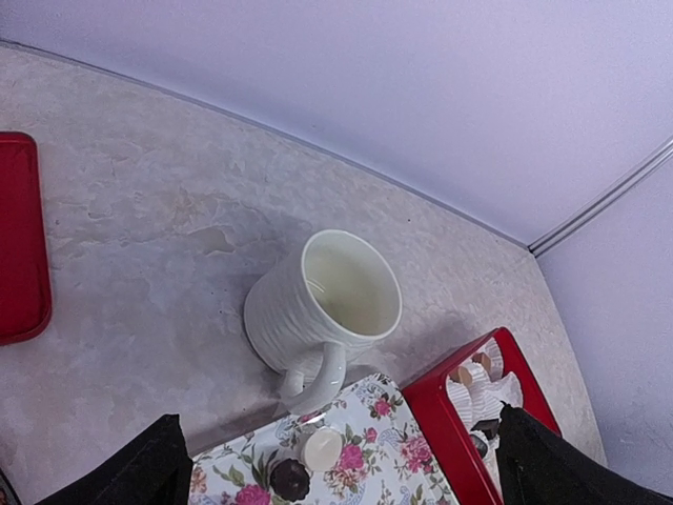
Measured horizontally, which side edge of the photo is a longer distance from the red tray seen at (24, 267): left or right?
Right
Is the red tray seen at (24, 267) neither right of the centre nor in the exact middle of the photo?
Yes
